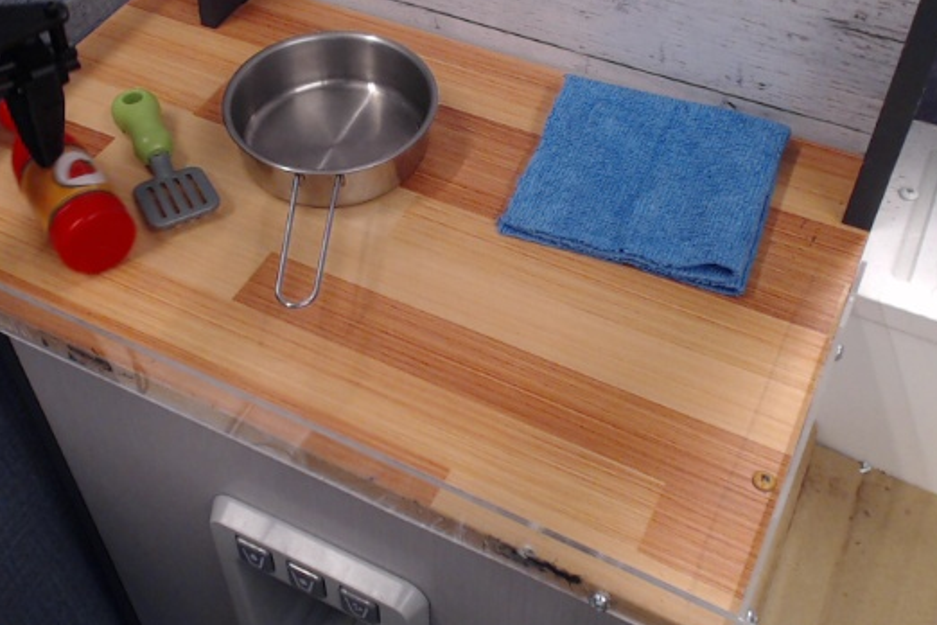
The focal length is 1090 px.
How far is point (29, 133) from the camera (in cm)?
46.0
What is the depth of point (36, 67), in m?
0.42
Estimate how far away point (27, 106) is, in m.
0.44
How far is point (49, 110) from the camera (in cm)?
43.8
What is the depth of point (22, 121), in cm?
46.2
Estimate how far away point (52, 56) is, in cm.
43.5
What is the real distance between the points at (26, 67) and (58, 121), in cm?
2.6
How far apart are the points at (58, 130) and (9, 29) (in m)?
0.05
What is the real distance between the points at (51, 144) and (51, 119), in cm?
1.4
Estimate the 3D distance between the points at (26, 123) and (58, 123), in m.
0.02
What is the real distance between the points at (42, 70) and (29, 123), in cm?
3.4
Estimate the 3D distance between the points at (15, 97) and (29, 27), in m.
0.05
